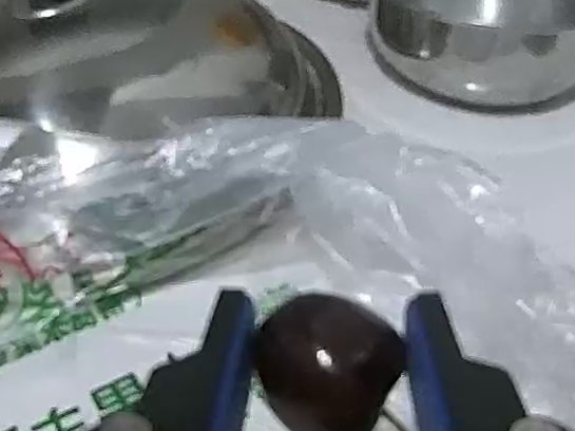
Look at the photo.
The vertical direction in the picture that takes the dark red cherry to the small lidded saucepan is up.
Pushing the dark red cherry to the big lidded pan located at (109, 38) moves it, in depth from the camera, farther
In this picture, the big lidded pan located at (109, 38) is positioned, with respect to the dark red cherry, to the left.
To get the small lidded saucepan located at (487, 27) to the position of the big lidded pan located at (109, 38), move it in camera terms 20.4 centimeters left, 0.7 centimeters down and 1.2 centimeters back.
